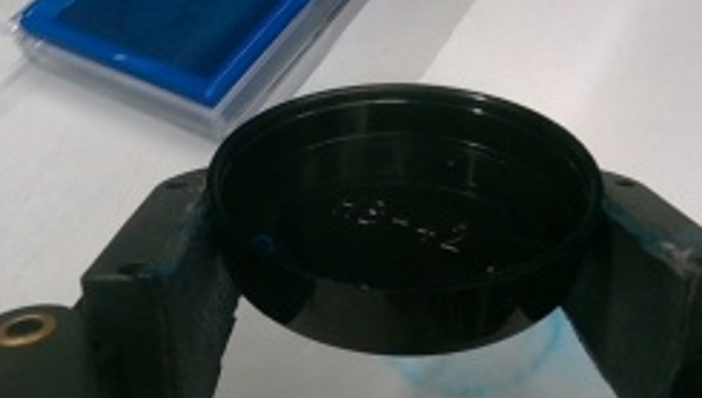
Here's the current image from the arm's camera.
(1) Can you estimate how far pixel (416,138) is from pixel (193,130) in cm? Just the number.
Solution: 10.9
(2) Between pixel (121,387) and pixel (640,136), what's closest to the camera?
Solution: pixel (121,387)
(3) I need to know: is pixel (686,61) over 40 cm from the camera?
Solution: No.
(4) Let me know the depth of pixel (193,130). Answer in cm. Just the number.
Solution: 19.1
(5) From the camera's point of view, is pixel (167,61) more than 30 cm away?
Solution: No.
(6) Work out how far pixel (416,138) is from the camera's viewpoint. Answer in cm. Just the number.
Solution: 10.0
(7) Next, the distance between pixel (167,61) and pixel (121,387). Answer in cm. Just the number.
Solution: 14.0
